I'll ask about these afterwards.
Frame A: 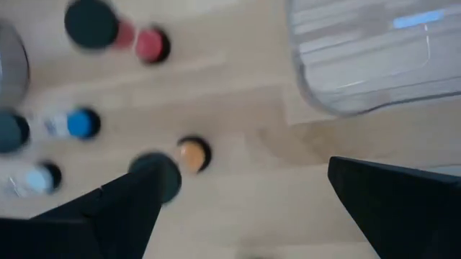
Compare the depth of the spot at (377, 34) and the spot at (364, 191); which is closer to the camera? the spot at (364, 191)
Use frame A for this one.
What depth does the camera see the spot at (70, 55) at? 0.304 m
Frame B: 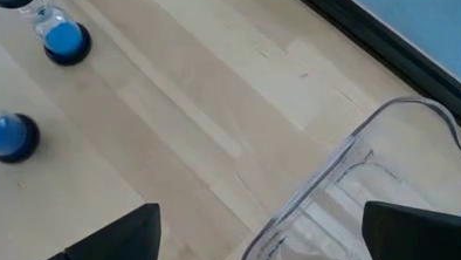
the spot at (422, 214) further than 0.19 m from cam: no
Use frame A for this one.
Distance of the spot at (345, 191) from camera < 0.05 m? no
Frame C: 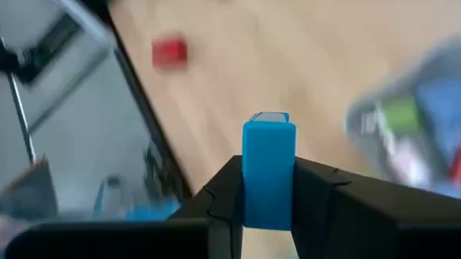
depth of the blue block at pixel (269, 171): 0.082 m
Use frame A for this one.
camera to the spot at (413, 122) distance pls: 0.231 m
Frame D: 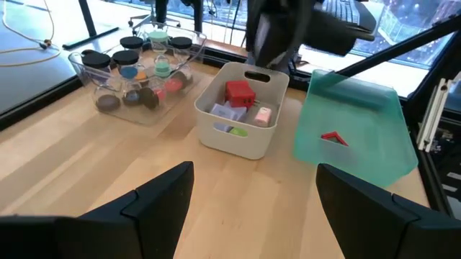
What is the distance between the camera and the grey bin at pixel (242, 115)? 0.471 m
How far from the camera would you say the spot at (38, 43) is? 2.445 m
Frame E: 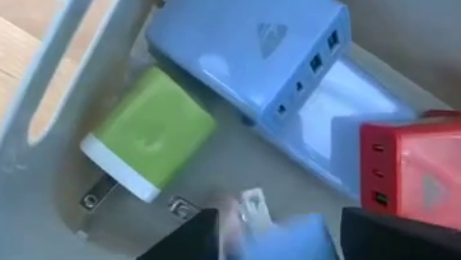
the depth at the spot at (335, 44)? 0.140 m
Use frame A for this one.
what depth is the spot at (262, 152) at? 0.266 m
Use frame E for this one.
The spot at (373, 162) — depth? 0.151 m
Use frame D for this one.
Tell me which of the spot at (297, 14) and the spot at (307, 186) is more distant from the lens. the spot at (307, 186)
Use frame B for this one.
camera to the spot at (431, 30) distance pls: 1.276 m
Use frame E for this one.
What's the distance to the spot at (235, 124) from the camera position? 0.179 m
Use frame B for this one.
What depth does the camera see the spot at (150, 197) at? 0.329 m
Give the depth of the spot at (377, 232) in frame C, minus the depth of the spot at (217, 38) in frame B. -0.332 m
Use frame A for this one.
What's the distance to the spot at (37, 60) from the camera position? 0.316 m
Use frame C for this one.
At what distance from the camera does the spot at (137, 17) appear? 0.523 m
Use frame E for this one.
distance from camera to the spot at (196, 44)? 0.139 m
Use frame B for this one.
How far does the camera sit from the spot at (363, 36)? 0.355 m
